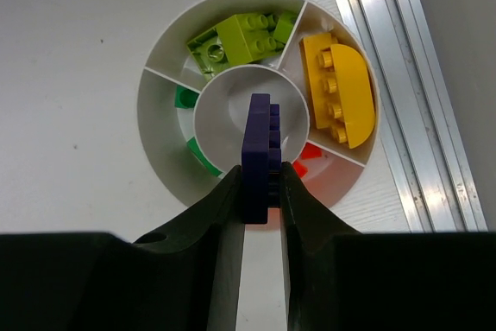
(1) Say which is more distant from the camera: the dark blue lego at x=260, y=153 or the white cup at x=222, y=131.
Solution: white cup
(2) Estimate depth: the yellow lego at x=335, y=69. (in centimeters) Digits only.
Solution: 20.1
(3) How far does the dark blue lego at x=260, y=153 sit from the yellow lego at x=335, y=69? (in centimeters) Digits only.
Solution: 9.1
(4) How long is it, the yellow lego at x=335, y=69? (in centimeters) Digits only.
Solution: 7.6
